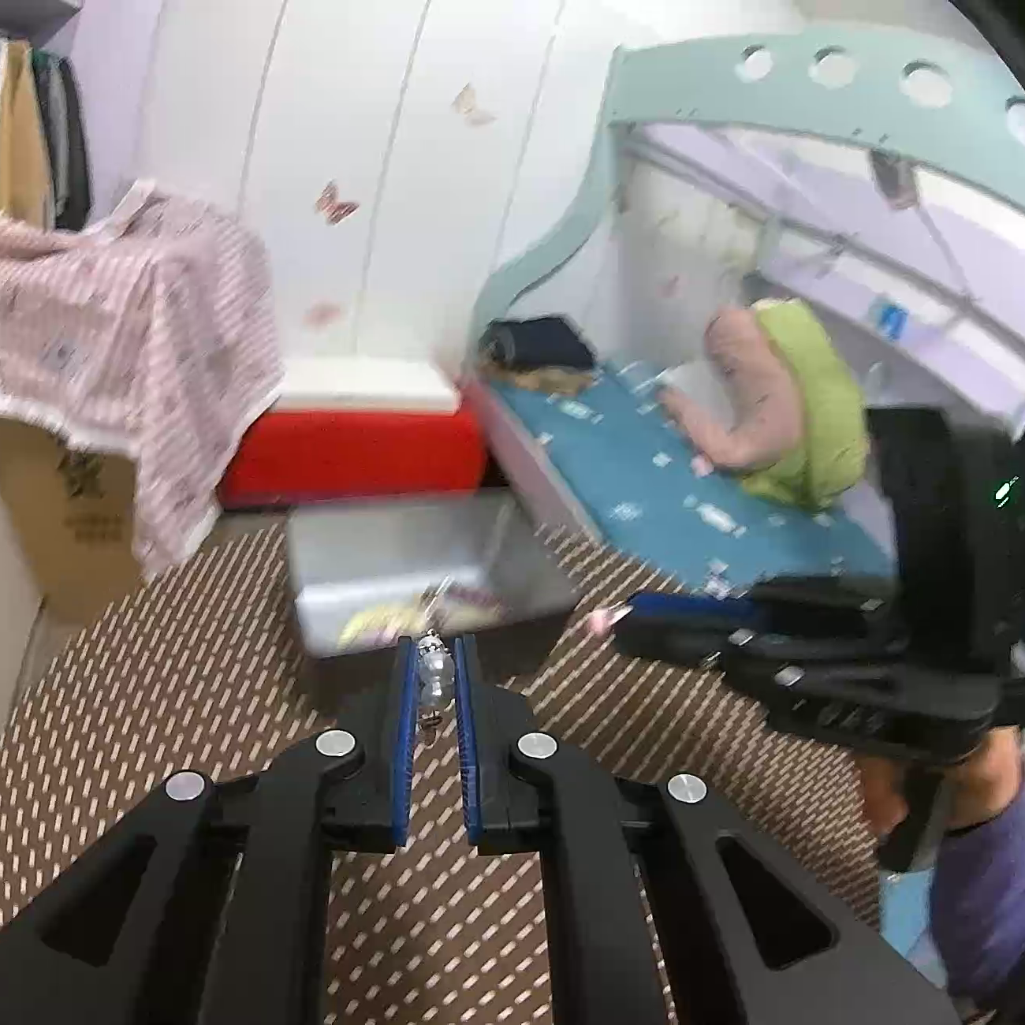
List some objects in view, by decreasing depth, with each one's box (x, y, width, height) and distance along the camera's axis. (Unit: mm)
- dark folded clothing: [480, 316, 115, 55], 1367 mm
- red box: [218, 404, 269, 104], 1268 mm
- blue mattress: [493, 368, 400, 219], 1138 mm
- pink plush toy: [658, 307, 145, 165], 1129 mm
- green pillow: [742, 300, 128, 209], 1069 mm
- metal storage box: [287, 490, 291, 208], 294 mm

